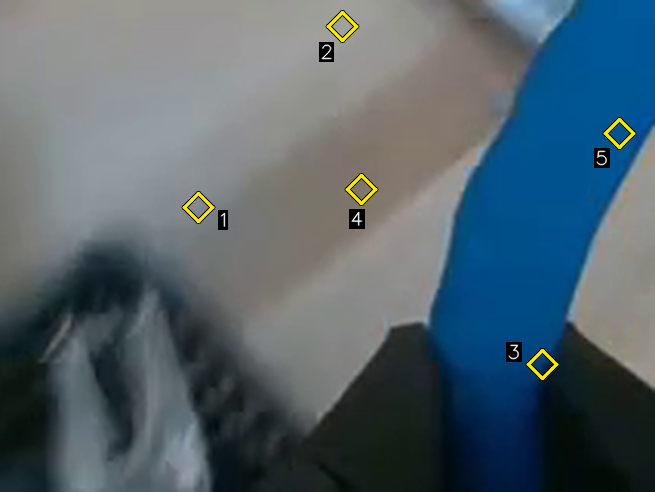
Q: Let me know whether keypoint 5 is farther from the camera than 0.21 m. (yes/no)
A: no
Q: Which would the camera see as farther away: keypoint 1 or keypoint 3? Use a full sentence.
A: Looking at keypoint 1 and keypoint 3, the one further back is keypoint 1.
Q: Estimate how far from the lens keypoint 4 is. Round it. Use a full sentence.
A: From the lens, keypoint 4 is about 0.25 m away.
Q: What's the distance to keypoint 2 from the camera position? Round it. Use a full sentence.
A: From the lens, keypoint 2 is about 0.25 m away.
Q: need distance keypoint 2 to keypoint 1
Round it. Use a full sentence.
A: Keypoint 2 and keypoint 1 are 0.06 m apart.
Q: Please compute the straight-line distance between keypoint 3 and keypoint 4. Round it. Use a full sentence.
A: The estimated distance from keypoint 4 to keypoint 3 is 0.16 m.
